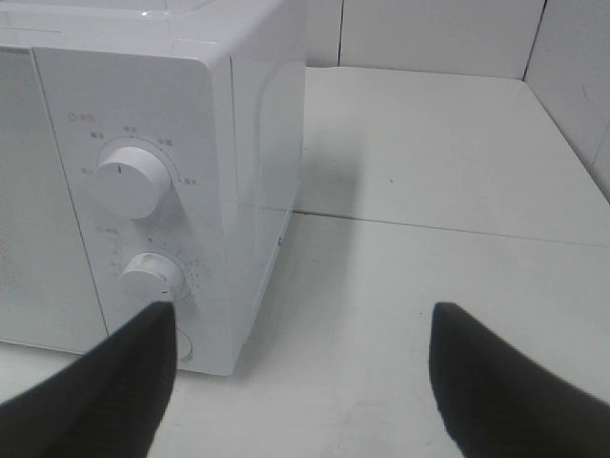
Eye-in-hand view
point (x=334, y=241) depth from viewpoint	53.4 centimeters.
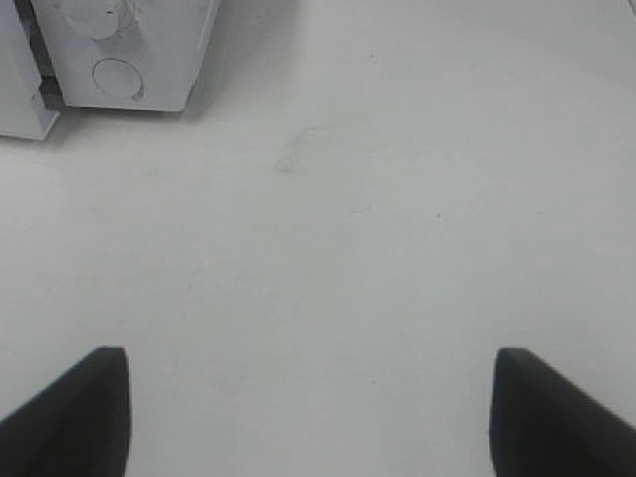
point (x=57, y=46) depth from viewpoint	48.0 centimeters.
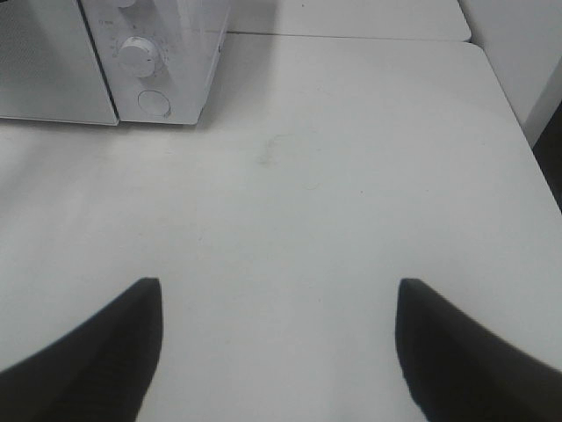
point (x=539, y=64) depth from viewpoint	52.8 centimeters.
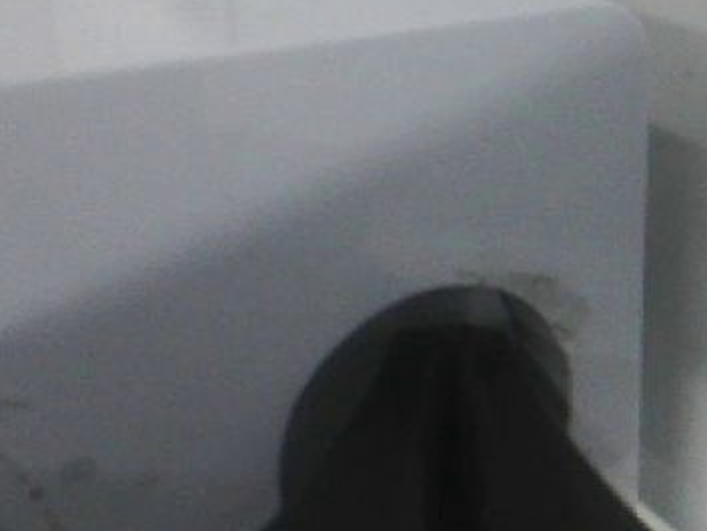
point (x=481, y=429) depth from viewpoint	9.5 centimeters.
